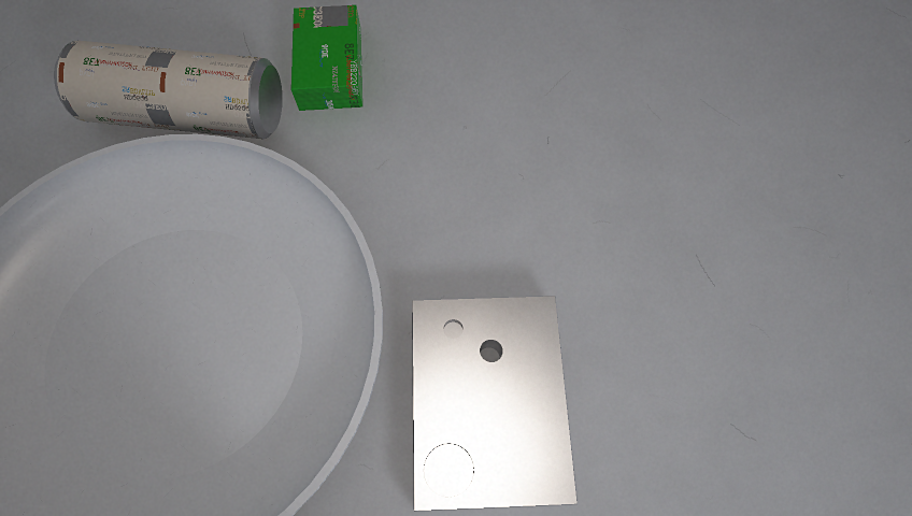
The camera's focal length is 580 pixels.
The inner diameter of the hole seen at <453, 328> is 12 millimetres.
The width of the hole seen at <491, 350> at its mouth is 13 millimetres.
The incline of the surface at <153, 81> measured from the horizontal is 25°.
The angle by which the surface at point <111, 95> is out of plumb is 40°.
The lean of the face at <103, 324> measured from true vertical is 90°.
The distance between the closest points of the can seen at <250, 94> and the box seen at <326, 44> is 9 millimetres.
